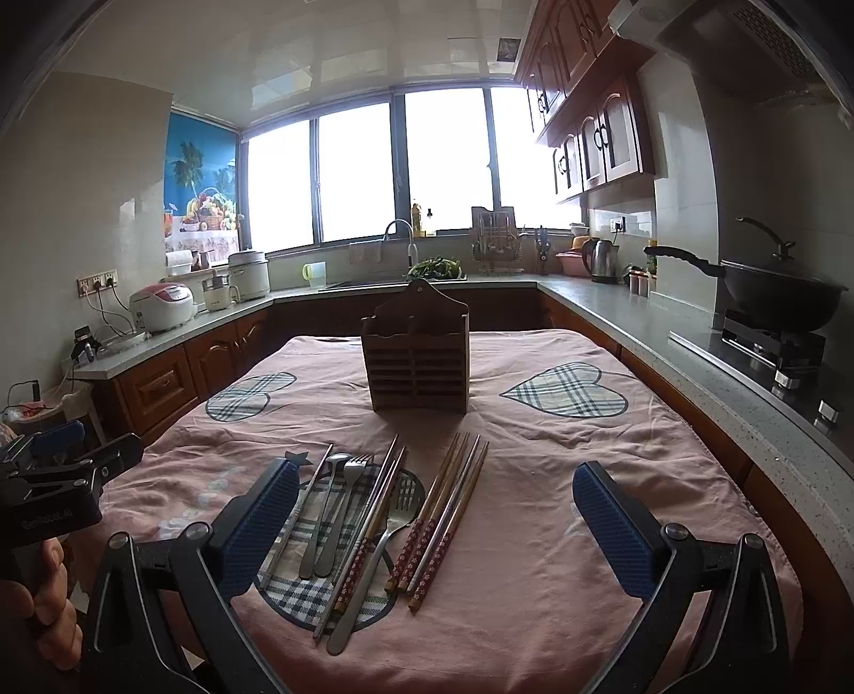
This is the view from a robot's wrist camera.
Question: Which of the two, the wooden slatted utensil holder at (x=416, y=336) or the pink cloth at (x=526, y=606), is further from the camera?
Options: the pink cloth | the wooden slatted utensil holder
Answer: the wooden slatted utensil holder

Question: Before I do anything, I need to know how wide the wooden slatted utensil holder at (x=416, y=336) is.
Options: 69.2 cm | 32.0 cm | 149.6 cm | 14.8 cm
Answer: 14.8 cm

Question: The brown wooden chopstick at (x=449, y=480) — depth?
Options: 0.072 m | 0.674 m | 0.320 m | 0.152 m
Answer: 0.320 m

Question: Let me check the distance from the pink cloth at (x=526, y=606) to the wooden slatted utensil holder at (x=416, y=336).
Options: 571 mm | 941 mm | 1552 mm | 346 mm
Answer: 346 mm

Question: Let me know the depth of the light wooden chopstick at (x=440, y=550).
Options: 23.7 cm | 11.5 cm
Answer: 23.7 cm

